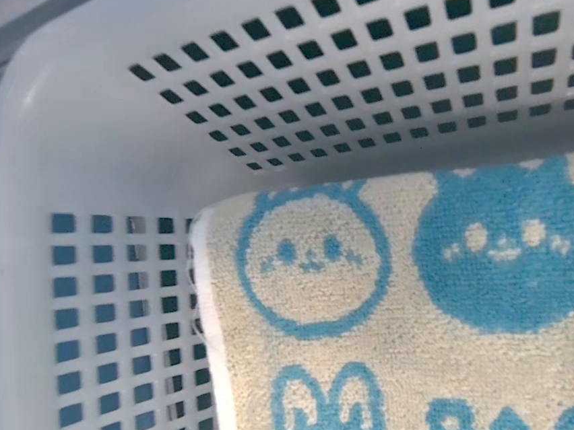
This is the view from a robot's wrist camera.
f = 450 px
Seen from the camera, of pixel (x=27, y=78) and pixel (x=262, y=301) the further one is pixel (x=262, y=301).
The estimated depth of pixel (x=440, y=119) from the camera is 17.2 cm.
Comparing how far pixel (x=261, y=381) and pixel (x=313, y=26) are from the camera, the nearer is pixel (x=313, y=26).
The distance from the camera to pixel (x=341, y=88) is 16.1 cm.
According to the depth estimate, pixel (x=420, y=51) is 14.5 cm from the camera.
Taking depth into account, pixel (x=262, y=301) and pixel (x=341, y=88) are 8.6 cm apart.
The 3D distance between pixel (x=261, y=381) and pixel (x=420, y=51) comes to 13.4 cm.
